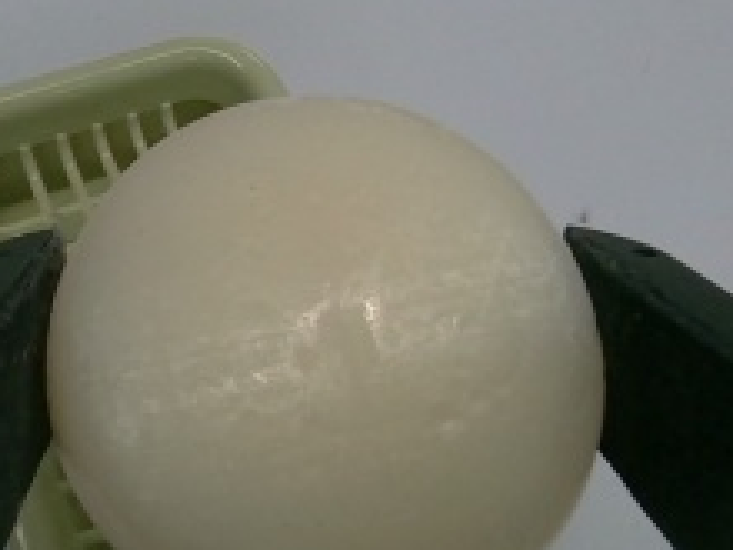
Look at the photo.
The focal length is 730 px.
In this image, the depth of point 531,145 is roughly 0.216 meters.
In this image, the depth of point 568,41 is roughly 0.237 meters.
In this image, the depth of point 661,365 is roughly 0.085 meters.
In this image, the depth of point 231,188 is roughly 0.080 meters.
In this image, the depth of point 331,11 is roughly 0.220 meters.
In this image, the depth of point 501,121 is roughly 0.217 meters.
